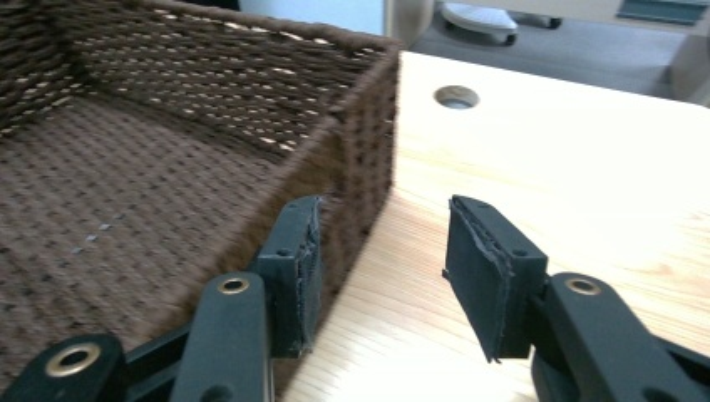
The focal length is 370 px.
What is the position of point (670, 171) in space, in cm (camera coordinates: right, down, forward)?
(27.0, -2.5, 30.8)

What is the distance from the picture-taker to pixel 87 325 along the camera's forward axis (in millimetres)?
222

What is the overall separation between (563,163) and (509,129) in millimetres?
60

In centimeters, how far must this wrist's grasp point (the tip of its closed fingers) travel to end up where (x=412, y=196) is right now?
18.8

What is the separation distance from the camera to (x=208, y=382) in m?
0.047

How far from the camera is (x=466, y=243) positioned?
0.091m

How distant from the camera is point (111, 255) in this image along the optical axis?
10.09 inches

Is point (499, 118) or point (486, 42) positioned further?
point (486, 42)

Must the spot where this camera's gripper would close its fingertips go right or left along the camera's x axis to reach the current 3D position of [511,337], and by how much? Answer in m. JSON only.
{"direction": "right", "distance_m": 0.024}

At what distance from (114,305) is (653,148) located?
1.485 feet

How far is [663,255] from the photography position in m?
0.251

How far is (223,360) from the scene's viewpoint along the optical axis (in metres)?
0.051

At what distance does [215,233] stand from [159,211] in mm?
57

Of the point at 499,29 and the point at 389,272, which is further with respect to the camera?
the point at 499,29

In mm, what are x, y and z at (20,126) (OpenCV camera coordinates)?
(-328, -73, 355)

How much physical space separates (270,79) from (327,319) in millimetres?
179

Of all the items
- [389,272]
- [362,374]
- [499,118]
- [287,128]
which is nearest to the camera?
[362,374]

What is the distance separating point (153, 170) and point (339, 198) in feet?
0.677

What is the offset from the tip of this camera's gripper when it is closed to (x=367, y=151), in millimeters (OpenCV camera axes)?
(-1, -36, 104)

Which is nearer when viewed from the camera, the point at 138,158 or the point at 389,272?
the point at 389,272

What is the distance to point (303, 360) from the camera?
209 millimetres

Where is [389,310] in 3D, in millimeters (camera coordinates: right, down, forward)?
(22, 69, 229)

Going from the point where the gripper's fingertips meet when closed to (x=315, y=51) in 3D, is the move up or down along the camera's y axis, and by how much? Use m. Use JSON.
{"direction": "up", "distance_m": 0.106}

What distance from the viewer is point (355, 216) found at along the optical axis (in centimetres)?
22.9

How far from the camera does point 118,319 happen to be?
22.3cm

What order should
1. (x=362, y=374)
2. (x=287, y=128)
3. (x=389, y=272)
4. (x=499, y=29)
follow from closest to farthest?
1. (x=362, y=374)
2. (x=389, y=272)
3. (x=287, y=128)
4. (x=499, y=29)

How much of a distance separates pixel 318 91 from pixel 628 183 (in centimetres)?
26.4
